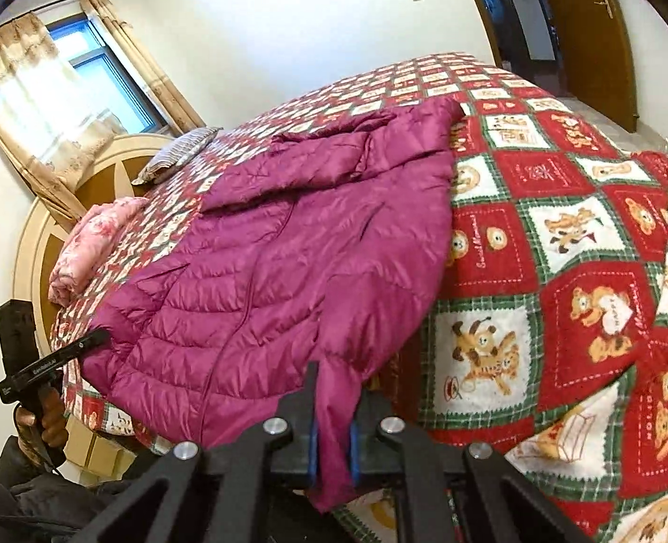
Tell me if point [498, 504] is nearer to the camera than 8.5 centimetres. -> Yes.
Which would the camera see as farther away: point [383, 304] or point [105, 231]? -> Point [105, 231].
Is point [270, 130] out past 50 centimetres from the camera? -> Yes.
Say whether point [364, 183] sits closer to the lens than point [95, 184] does. -> Yes.
Where along the depth axis is point [570, 218], counting from the camera? Use cm. Write numbers in words. -> Sixteen centimetres.
need distance point [95, 184] to point [270, 130]
Use cm. Write numbers in words. -> One hundred twenty-five centimetres.
